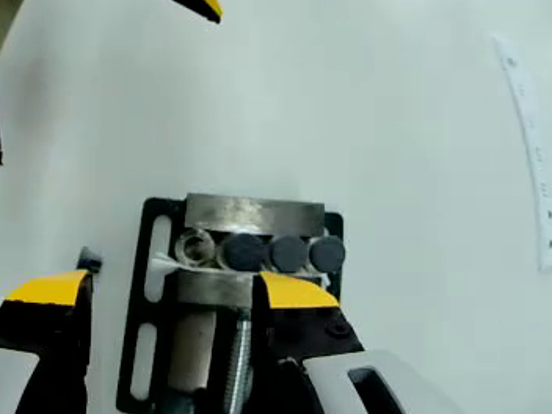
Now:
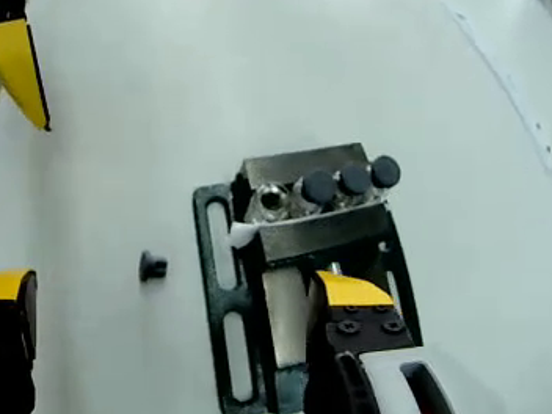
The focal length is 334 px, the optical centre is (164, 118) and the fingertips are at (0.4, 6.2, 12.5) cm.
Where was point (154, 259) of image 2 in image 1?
[91, 256]
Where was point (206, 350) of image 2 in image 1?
[117, 348]
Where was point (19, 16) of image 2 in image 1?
out of view
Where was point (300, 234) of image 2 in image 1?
[217, 285]
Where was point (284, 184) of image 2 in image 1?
[218, 231]
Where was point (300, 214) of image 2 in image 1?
[221, 268]
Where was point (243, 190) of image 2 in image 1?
[179, 223]
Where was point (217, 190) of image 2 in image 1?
[170, 205]
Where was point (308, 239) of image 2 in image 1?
[224, 291]
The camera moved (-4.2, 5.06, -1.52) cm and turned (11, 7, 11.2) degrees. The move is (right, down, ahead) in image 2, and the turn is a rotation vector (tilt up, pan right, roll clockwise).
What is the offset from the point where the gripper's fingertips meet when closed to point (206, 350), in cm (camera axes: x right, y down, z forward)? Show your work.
In image 1: (117, 348)
Lens distortion: too large to triangulate
Depth ≈ 15.9 cm
Right of the camera ≈ 2.4 cm
Down from the camera ≈ 13.5 cm
From the fingertips = (right, down, depth) - fingertips = (2.4, 13.5, 15.9) - (0.4, 6.2, 12.5) = (2.0, 7.3, 3.4) cm
Between the fingers? no
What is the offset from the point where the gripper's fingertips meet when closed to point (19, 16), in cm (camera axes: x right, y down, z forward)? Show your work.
In image 1: out of view, so can't triangulate
Depth ≈ 13.1 cm
Right of the camera ≈ -6.3 cm
Down from the camera ≈ -4.4 cm
From the fingertips = (right, down, depth) - fingertips = (-6.3, -4.4, 13.1) - (0.4, 6.2, 12.5) = (-6.7, -10.6, 0.6) cm
Between the fingers? no
